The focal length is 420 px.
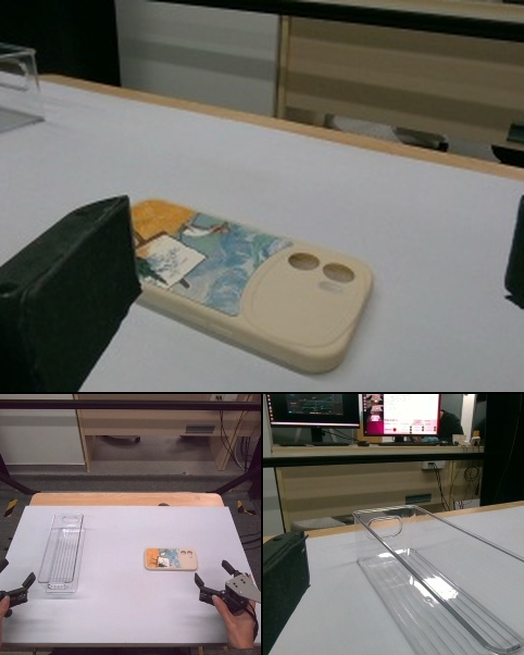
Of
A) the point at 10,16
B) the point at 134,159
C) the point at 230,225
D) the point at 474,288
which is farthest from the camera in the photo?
the point at 10,16

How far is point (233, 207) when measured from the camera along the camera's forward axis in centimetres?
31.6

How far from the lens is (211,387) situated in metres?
0.18

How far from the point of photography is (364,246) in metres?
0.28

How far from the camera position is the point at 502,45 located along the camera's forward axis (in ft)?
3.90

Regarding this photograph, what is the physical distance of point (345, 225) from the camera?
300 millimetres

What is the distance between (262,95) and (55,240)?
5.126 ft

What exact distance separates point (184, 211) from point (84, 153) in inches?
6.27

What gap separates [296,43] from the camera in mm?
1475

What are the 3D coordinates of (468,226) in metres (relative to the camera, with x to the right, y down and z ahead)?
(0.152, 0.023, 0.300)

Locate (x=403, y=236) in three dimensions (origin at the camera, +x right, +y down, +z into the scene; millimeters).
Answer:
(99, 28, 288)

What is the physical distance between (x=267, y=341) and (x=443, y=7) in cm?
130.9

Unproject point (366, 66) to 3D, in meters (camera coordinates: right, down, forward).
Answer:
(0.356, -0.441, 1.402)

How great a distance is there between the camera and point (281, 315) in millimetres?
206

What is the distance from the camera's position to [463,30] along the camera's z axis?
96.1 centimetres

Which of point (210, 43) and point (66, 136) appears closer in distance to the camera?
point (66, 136)

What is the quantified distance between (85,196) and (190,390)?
0.20 m

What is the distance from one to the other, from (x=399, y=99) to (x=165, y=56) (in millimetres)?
935

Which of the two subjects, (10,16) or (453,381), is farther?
(10,16)

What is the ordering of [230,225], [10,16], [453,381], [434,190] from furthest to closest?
[10,16] → [434,190] → [230,225] → [453,381]

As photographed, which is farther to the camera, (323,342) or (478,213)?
(478,213)

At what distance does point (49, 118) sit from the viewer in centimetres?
47.6

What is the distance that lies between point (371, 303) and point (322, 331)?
0.150ft
